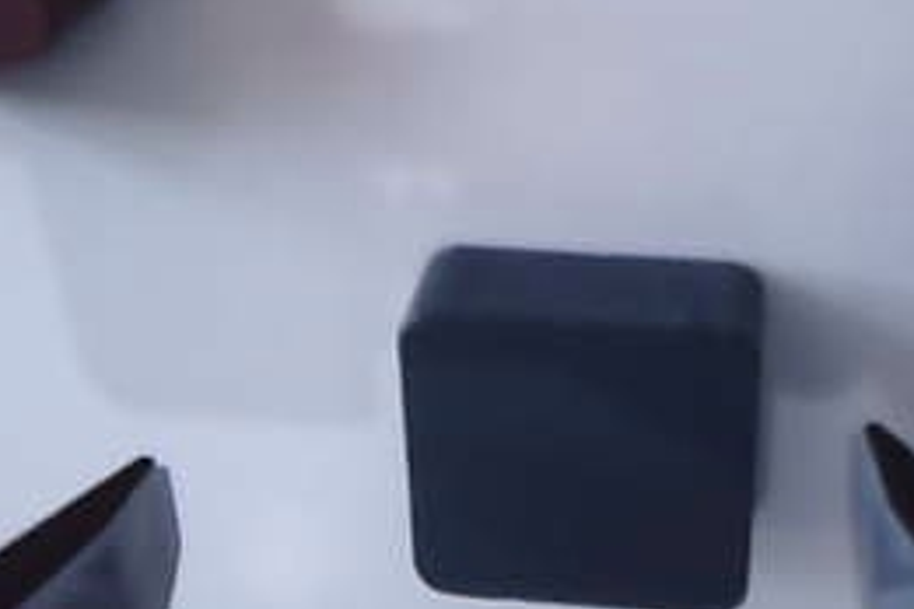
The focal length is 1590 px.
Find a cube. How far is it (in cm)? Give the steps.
Position in the image: (583, 425)
Edges: (403, 419), (763, 442)
Span in pixels = √((763 − 403)² + (442 − 419)²) = 361 px
True span ≈ 3.1 cm
Depth = focal length × true span ÷ span in pixels = 1590 × 3.1 ÷ 361 = 13.7 cm
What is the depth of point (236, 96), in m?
0.137
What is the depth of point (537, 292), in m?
0.136
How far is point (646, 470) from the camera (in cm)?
13.6
